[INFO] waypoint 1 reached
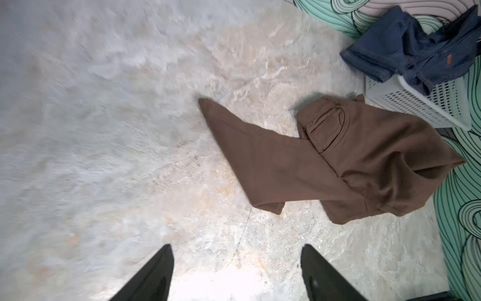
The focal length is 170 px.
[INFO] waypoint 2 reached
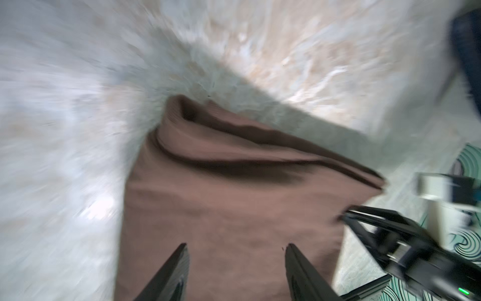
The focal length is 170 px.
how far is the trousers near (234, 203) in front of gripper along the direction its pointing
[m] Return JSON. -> {"value_m": 0.087}
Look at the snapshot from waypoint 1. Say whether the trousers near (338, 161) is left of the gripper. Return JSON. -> {"value": false}
